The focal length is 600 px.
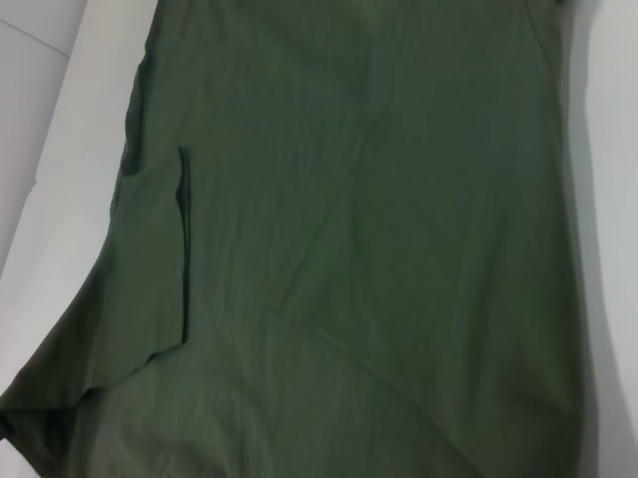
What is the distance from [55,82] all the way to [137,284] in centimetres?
61.6

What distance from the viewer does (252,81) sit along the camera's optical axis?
0.471 m

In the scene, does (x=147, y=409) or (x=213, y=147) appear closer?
(x=147, y=409)

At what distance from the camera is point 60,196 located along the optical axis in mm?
761

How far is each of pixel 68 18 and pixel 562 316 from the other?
996mm

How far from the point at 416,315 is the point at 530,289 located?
5.6 centimetres

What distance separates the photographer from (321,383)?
30.5 cm

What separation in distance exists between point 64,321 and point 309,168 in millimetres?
288

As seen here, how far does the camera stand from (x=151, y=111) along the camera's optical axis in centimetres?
60.9

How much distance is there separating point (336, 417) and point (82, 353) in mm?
310

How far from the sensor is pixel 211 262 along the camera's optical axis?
0.426 metres

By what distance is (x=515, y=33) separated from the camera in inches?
11.15

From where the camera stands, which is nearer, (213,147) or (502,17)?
(502,17)

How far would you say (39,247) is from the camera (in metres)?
0.757

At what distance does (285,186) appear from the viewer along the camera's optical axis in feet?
1.279

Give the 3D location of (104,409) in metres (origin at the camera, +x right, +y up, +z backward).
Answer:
(-0.170, -0.130, -0.470)

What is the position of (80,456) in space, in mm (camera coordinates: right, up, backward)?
(-191, -168, -476)

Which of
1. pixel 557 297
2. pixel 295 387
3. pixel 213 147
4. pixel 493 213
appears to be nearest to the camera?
pixel 557 297

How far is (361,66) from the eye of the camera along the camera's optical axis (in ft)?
1.211

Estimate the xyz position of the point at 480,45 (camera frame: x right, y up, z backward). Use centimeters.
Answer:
(7.7, 9.6, -29.8)

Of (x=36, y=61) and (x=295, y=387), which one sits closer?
(x=295, y=387)

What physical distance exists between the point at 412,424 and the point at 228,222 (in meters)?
0.219

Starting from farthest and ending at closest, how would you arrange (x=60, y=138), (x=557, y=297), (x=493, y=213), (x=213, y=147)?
(x=60, y=138), (x=213, y=147), (x=493, y=213), (x=557, y=297)
